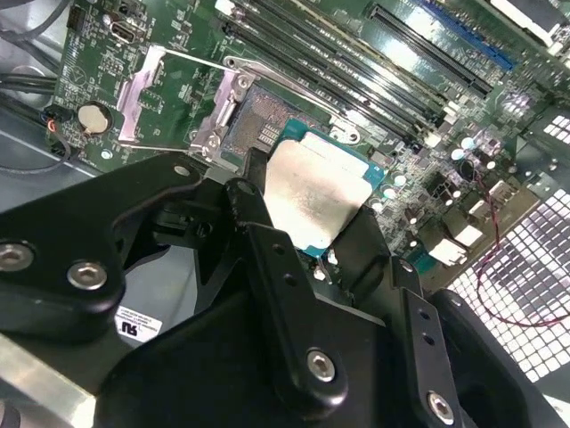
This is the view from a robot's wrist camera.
Seen from the camera, the spot at pixel (545,292) lies at a depth of nineteen centimetres.
The spot at pixel (499,247) and the socket @ (268,129) are eighteen centimetres apart.
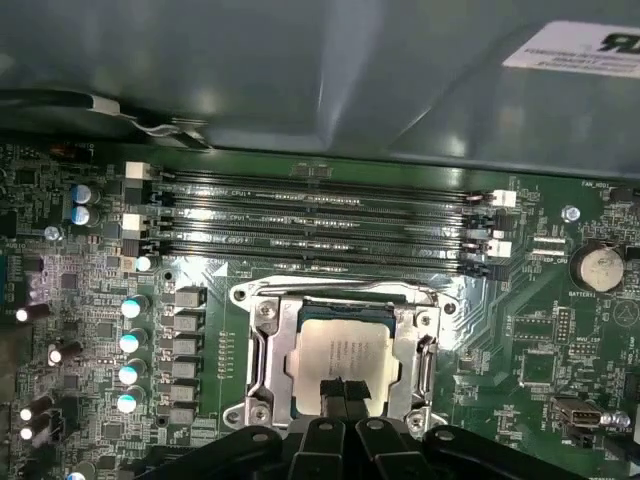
Seen from the camera, the coin battery @ (601,269) lies at a depth of eighteen centimetres.
The metal-framed socket @ (267,344) and the cpu @ (340,351) are three centimetres apart.
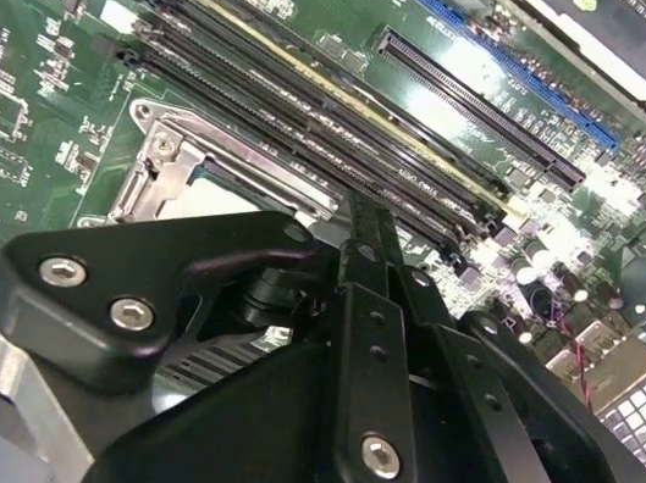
Seen from the camera, the socket @ (203,181) lies at a depth of eighteen centimetres.
The socket @ (203,181) and the spot at pixel (480,354) are twelve centimetres apart.
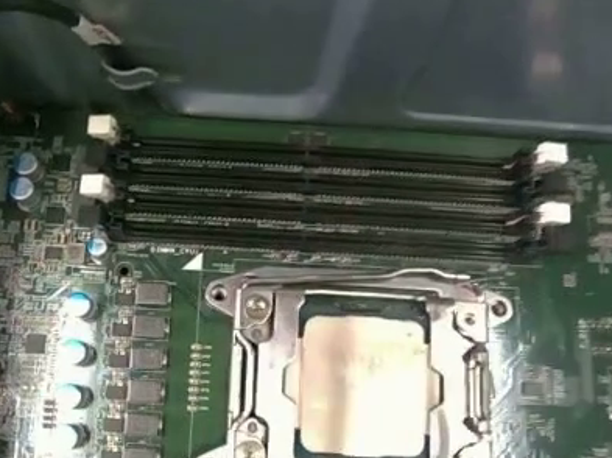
Seen from the camera, the metal-framed socket @ (249,376) lies at a depth of nineteen centimetres.
The cpu @ (365,382) and the metal-framed socket @ (249,376) are four centimetres apart.
